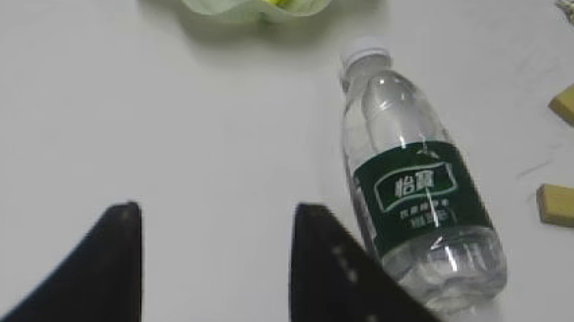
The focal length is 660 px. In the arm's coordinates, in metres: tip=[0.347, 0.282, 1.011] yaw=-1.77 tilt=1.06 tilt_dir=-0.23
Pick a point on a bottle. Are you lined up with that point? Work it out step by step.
Bottle: at (417, 186)
Going straight down, the gripper lands: below the picture
Offset right in the picture ≈ 0.124 m
Offset up in the picture ≈ 0.135 m
Picture right, in the arm's axes = (cos(yaw), sin(yaw)) = (cos(-1.77), sin(-1.77)) = (-0.198, -0.980)
Picture up, in the arm's axes = (-sin(yaw), cos(yaw)) = (0.980, -0.198)
Move = offset right × picture right + offset up × picture up = 0.124 × (-0.198, -0.980) + 0.135 × (0.980, -0.198) = (0.108, -0.148) m
Goal = tip + move = (0.347, 0.282) + (0.108, -0.148) = (0.455, 0.134) m
Distance to move = √(0.108² + (-0.148)²) = 0.183 m
Lined up (within 0.02 m)? 0.183 ≥ 0.02, so no
